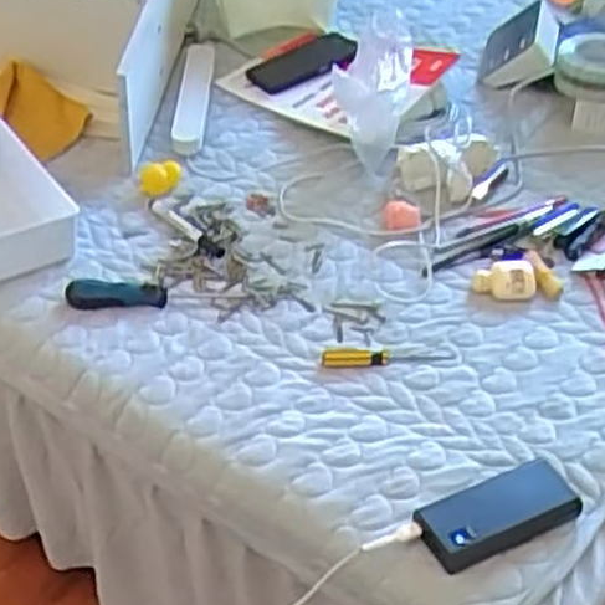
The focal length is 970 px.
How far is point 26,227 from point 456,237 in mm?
500

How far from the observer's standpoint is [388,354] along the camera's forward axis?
40.09 inches

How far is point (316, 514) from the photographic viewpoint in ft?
2.84

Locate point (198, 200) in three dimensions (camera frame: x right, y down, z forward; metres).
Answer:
(-0.128, -0.124, 1.219)

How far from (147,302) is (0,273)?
17.1 cm

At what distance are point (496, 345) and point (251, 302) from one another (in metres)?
0.27

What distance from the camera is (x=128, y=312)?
3.452 feet

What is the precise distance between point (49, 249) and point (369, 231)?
1.226 ft

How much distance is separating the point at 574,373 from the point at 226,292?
38.9cm

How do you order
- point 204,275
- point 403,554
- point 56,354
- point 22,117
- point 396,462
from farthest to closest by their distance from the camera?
point 22,117
point 204,275
point 56,354
point 396,462
point 403,554

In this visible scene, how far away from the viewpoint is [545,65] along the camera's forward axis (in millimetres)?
1391

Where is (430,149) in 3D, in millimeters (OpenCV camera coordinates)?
(159, -187, 1227)

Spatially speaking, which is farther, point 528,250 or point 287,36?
point 287,36

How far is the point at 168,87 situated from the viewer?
141.5 centimetres

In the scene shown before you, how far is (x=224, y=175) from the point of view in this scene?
1.27 metres

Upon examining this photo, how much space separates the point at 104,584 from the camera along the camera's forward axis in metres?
1.22

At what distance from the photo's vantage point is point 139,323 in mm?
1042

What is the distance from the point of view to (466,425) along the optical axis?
37.47 inches

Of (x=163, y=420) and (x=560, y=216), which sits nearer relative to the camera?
(x=163, y=420)

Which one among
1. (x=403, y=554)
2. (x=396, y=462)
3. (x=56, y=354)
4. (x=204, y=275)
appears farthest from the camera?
(x=204, y=275)

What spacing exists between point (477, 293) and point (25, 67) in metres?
0.68

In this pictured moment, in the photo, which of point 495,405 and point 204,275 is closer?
point 495,405

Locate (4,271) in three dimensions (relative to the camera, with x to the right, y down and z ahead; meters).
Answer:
(-0.332, -0.033, 1.095)
